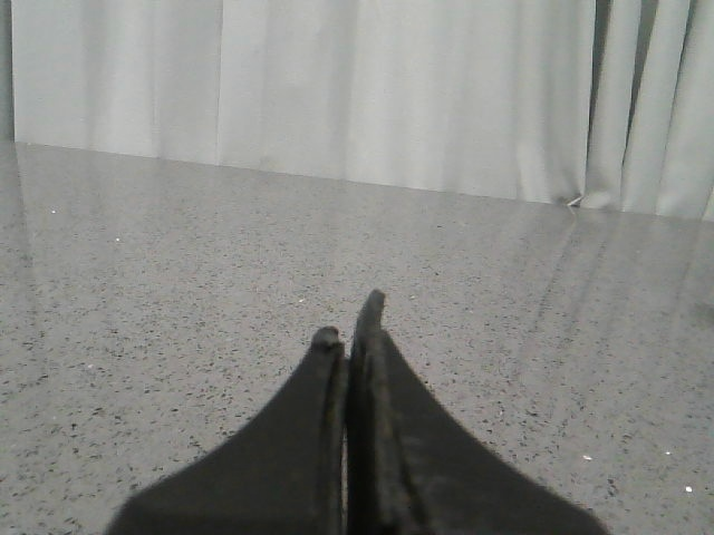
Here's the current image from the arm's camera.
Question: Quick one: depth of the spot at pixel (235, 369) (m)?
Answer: About 0.300 m from the camera.

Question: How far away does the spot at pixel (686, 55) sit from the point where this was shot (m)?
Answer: 0.735 m, roughly.

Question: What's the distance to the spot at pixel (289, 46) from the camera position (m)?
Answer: Roughly 0.734 m.

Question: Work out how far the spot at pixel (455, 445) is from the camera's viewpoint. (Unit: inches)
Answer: It's 2.9 in away.

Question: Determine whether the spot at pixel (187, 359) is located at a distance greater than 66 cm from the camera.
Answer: no

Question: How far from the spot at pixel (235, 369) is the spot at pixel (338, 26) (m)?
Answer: Looks like 0.556 m.

